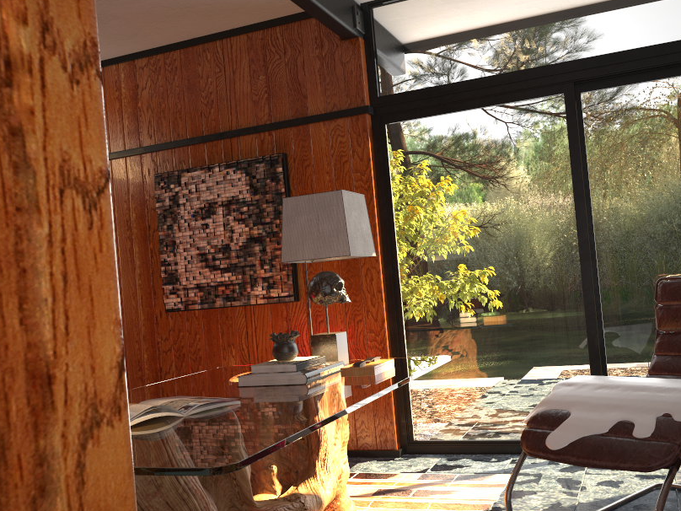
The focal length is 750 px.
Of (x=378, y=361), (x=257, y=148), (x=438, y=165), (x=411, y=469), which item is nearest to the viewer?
(x=378, y=361)

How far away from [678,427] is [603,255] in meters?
1.71

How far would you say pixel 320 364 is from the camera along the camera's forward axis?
9.53ft

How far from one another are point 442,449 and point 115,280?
12.8 feet

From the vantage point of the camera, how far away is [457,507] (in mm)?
3112

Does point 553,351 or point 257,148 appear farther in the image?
point 257,148

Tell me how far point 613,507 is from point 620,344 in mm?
1110

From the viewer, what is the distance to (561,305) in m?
3.90

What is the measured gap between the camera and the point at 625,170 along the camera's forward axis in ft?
12.6

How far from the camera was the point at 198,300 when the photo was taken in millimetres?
4558

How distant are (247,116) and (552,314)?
2.11 metres

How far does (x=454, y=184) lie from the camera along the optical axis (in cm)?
412

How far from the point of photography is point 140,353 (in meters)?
4.79

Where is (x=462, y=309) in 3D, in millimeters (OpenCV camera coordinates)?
(668, 294, 4096)

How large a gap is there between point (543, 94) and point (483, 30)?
0.48 meters

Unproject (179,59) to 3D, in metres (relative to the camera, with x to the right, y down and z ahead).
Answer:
(-1.01, -1.22, 4.70)

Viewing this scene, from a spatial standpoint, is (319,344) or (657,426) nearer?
(657,426)

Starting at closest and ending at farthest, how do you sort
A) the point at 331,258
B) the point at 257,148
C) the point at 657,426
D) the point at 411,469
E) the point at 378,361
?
the point at 657,426, the point at 378,361, the point at 331,258, the point at 411,469, the point at 257,148

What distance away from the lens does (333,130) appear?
430cm

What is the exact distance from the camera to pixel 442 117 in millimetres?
4143

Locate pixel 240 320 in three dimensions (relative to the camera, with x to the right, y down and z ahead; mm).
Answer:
(-605, 396, 4520)

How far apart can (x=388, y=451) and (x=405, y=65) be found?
7.10 feet
